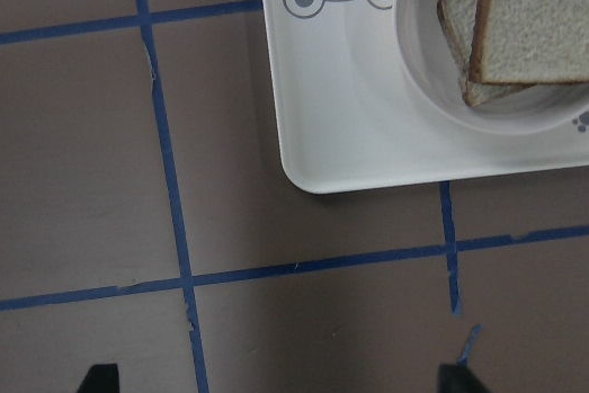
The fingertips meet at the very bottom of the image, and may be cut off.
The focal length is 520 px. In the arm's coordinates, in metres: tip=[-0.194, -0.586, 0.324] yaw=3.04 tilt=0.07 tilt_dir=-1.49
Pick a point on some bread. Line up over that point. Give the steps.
Bread: pixel (532, 29)
Going straight down, the gripper lands at: (254, 236)
Error right in the picture ≈ 0.221 m
Error up in the picture ≈ 0.167 m
Picture right, in the arm's axes = (cos(yaw), sin(yaw)) = (cos(3.04), sin(3.04)) = (-0.995, 0.101)
Picture up, in the arm's axes = (-sin(yaw), cos(yaw)) = (-0.101, -0.995)
Move = error right × picture right + error up × picture up = 0.221 × (-0.995, 0.101) + 0.167 × (-0.101, -0.995) = (-0.237, -0.144) m
Goal = tip + move = (-0.194, -0.586) + (-0.237, -0.144) = (-0.431, -0.730) m
Length of the move = √((-0.237)² + (-0.144)²) = 0.277 m
Lined up before moving (within 0.02 m)? 0.277 ≥ 0.02, so no
